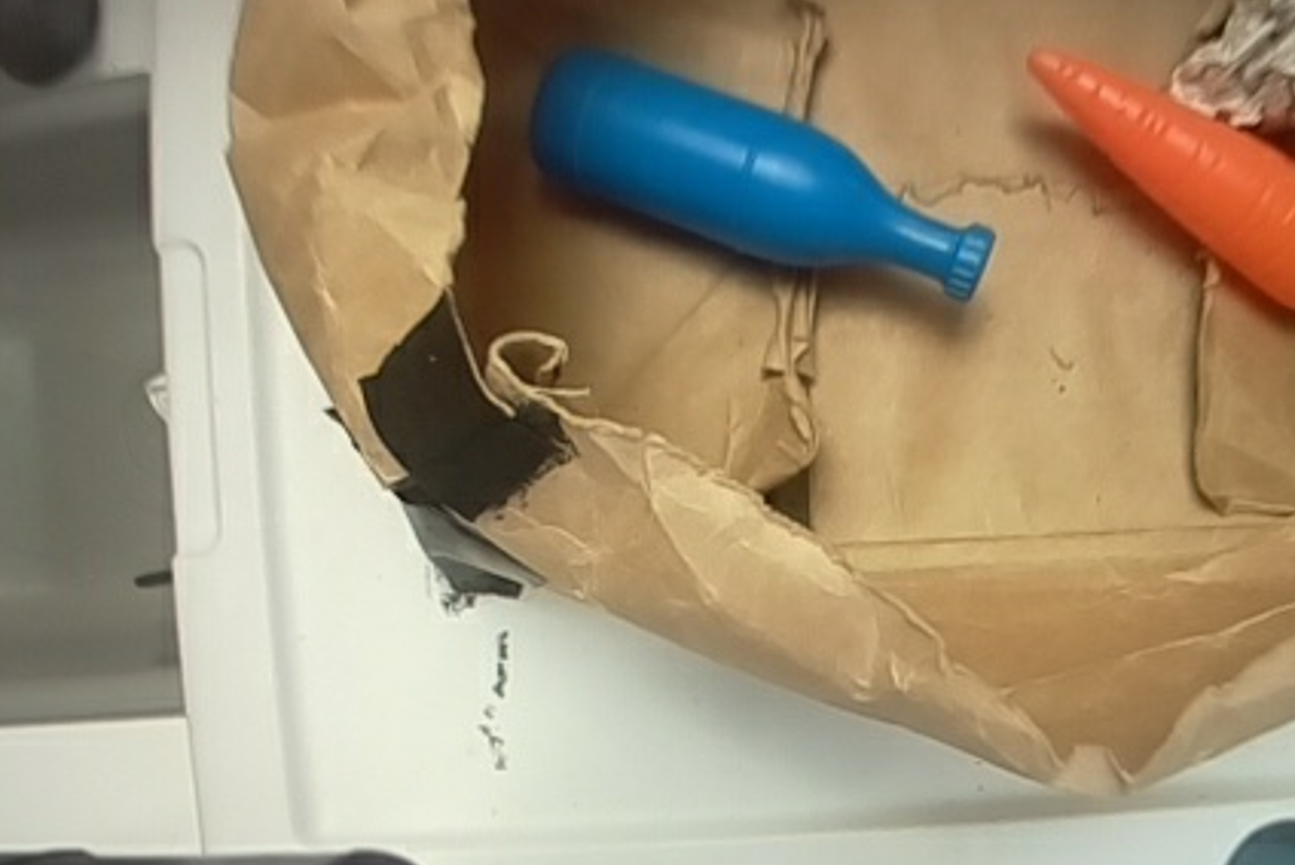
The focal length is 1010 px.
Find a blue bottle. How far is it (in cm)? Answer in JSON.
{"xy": [633, 136], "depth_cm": 23.5}
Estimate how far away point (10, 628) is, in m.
0.341
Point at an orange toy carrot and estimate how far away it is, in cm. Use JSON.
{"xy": [1278, 227], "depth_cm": 23.8}
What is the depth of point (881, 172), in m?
0.266
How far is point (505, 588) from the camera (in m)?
0.267
